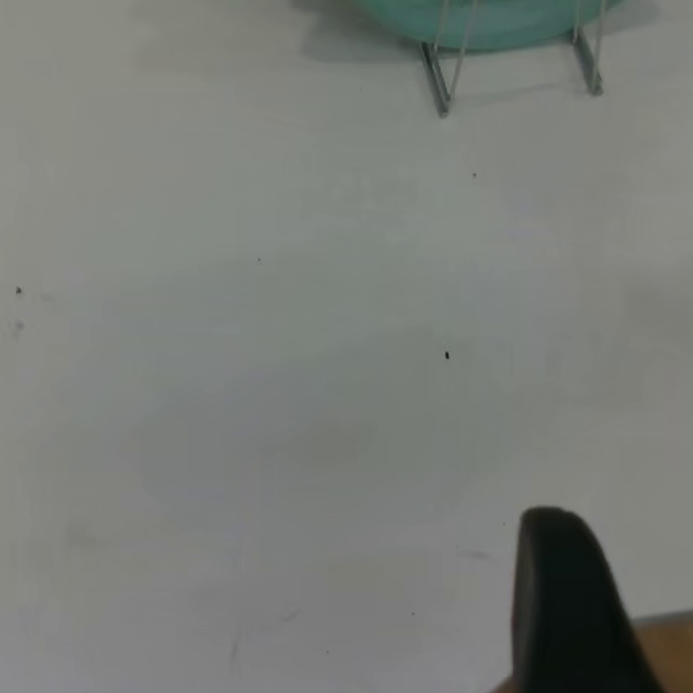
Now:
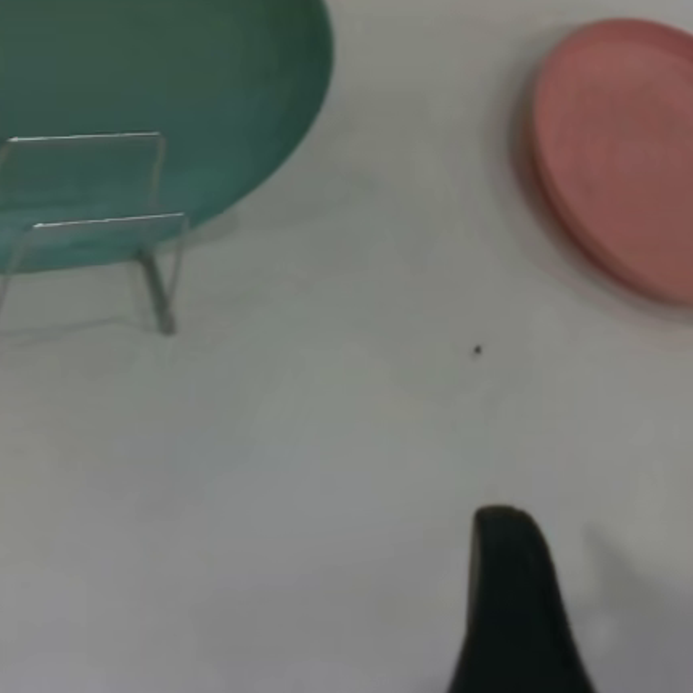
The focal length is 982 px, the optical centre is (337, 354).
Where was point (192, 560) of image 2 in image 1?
[617, 258]
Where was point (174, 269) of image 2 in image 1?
[600, 47]
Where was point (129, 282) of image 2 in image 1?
[562, 58]
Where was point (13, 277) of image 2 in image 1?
[471, 58]
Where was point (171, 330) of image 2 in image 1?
[597, 89]
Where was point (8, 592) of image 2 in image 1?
[470, 269]
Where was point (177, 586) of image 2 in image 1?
[604, 276]
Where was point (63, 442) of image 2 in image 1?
[510, 171]
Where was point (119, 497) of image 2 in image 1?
[555, 210]
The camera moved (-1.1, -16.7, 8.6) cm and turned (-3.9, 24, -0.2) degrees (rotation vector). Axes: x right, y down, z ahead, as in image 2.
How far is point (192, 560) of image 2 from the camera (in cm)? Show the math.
Match in image 1: (617, 258)
Lens distortion: small
With the camera's turn undone = (617, 258) rotated by (3.9, -24, 0.2) degrees = (198, 193)
Shift in y = 193 − 560 = -367 px
Pixels from centre = 193 − 354 = -161 px
Depth = (focal length × move down − pixels from centre × move ahead) / shift = (982 × (-16.7) − (-161) × 8.6) / (-367) = (-16399.4 − (-1384.6)) / (-367) = -15014.8 / (-367) = 40.9 cm
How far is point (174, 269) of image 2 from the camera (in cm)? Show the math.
Match in image 1: (600, 47)
Lens distortion: small
With the camera's turn undone = (600, 47) rotated by (3.9, -24, 0.2) degrees = (184, -21)
Shift in y = -21 − 269 = -290 px
Pixels from centre = -21 − 354 = -375 px
Depth = (focal length × move down − pixels from centre × move ahead) / shift = (982 × (-16.7) − (-375) × 8.6) / (-290) = (-16399.4 − (-3225)) / (-290) = -13174.4 / (-290) = 45.4 cm
